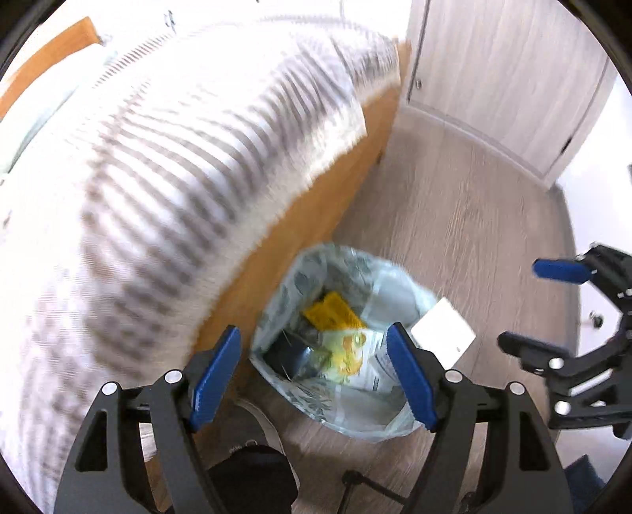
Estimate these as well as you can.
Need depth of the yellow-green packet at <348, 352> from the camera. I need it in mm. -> Approximately 457 mm
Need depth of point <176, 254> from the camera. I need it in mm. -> Approximately 122 mm
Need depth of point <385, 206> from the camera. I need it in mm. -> Approximately 667 mm
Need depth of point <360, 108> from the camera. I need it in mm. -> Approximately 196 mm
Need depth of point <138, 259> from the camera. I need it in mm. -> Approximately 105 mm
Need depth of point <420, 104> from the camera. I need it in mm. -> Approximately 890 mm
